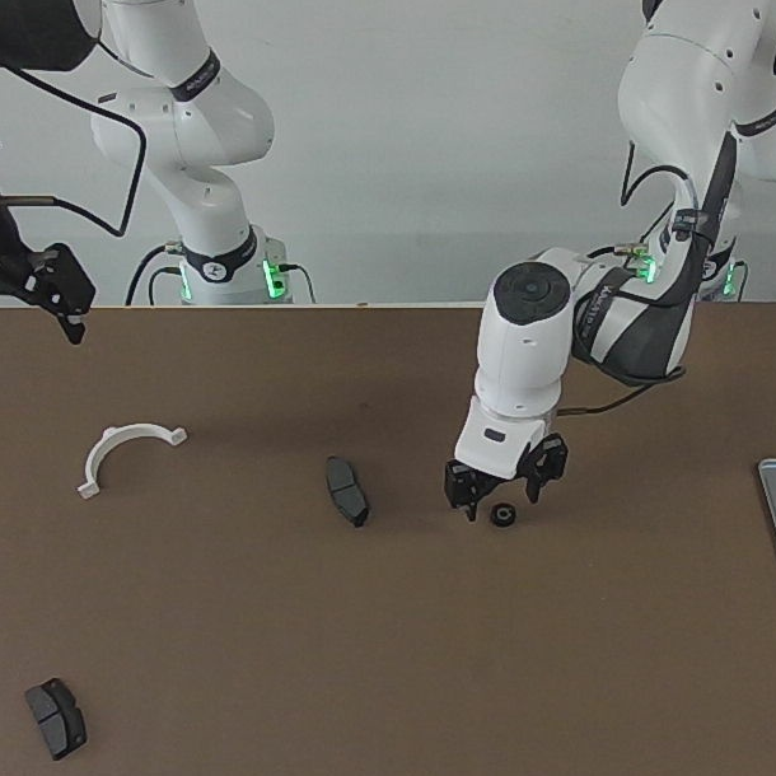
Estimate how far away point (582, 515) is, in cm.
102.1
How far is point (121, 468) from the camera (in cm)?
105.1
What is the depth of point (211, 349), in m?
1.18
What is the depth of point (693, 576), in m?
0.97
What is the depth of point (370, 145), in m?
1.70
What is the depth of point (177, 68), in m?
1.02
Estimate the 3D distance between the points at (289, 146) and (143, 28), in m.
0.73
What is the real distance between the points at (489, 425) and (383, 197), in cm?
120.7
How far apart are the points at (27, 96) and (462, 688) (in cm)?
147.6
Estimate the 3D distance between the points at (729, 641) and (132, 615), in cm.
70.7
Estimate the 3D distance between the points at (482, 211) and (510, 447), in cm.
123.5
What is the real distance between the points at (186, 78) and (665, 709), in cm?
99.4
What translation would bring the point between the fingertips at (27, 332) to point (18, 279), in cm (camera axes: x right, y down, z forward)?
3.5, -3.2, -7.5
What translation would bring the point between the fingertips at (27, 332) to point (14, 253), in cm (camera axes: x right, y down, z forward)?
4.3, -4.9, -9.4
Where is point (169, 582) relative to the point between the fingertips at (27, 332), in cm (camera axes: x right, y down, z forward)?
4.4, 26.8, 23.1
